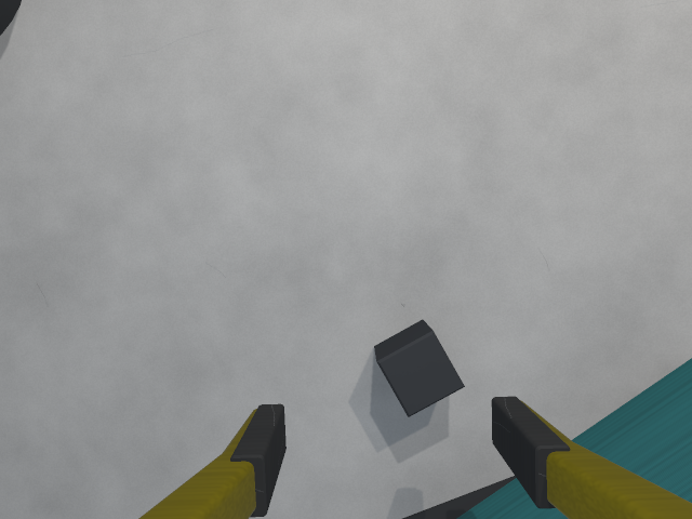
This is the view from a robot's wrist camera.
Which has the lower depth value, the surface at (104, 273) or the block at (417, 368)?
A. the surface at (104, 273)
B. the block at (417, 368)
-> B
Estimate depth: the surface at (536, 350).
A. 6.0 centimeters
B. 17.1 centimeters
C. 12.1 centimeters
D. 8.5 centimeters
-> B
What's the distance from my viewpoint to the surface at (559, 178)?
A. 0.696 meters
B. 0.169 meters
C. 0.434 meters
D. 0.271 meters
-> B
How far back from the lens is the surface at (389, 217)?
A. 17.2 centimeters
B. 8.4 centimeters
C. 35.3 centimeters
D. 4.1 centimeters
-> A
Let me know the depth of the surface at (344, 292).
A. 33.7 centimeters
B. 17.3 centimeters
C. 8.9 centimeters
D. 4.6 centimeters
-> B
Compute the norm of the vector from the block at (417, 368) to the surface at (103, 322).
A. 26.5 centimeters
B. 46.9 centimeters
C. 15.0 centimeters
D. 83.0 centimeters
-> C
